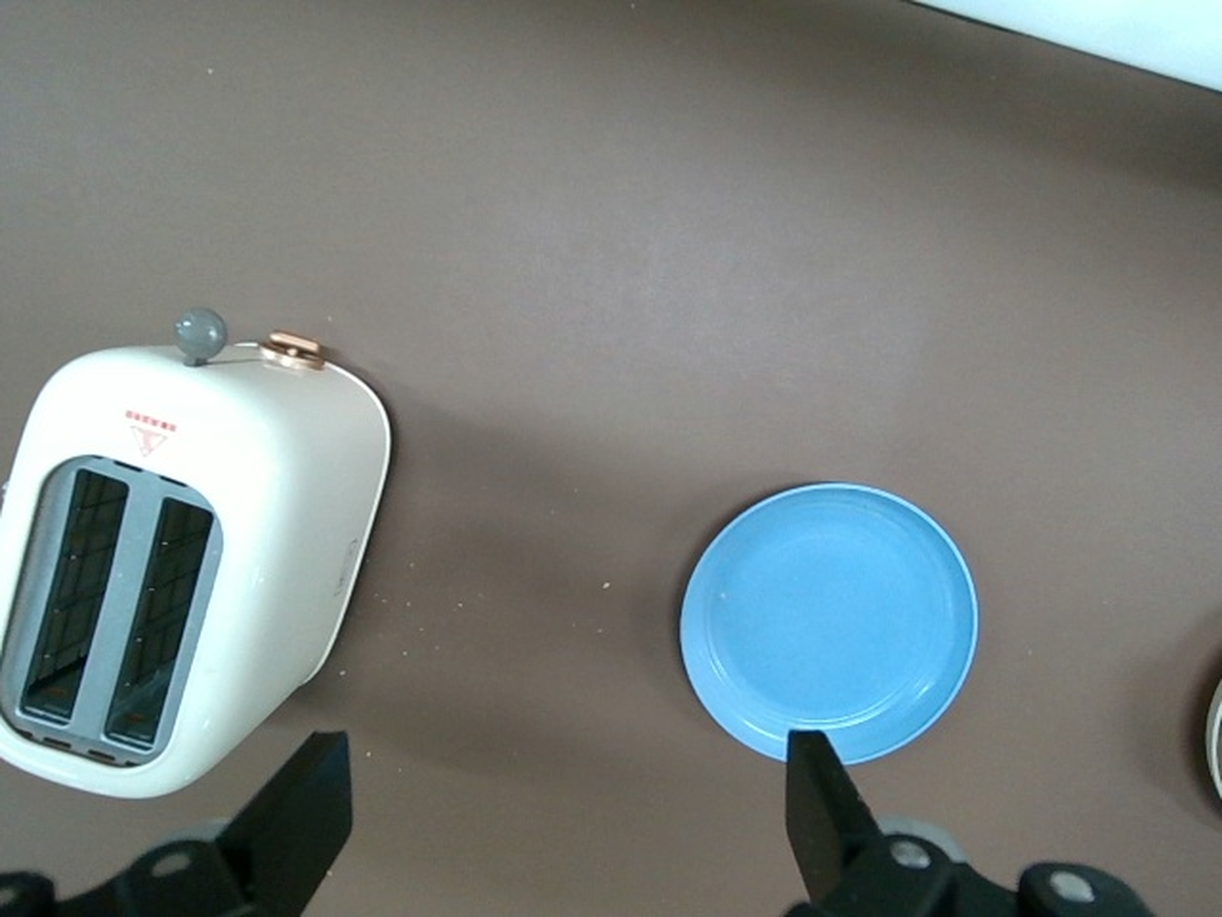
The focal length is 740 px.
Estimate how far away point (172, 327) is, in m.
0.494
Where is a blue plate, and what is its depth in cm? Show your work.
Position in the image: (829, 606)
Endpoints: (683, 614), (976, 631)
Apparent size = √((976 - 683)² + (631 - 614)²) = 293 px
Actual size ≈ 19.9 cm
Distance = focal length × actual size / apparent size = 740 × 19.9 / 293 = 50.3 cm
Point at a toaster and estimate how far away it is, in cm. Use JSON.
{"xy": [193, 495], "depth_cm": 34.4}
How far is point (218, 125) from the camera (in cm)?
47.6
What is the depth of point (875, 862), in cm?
10.4
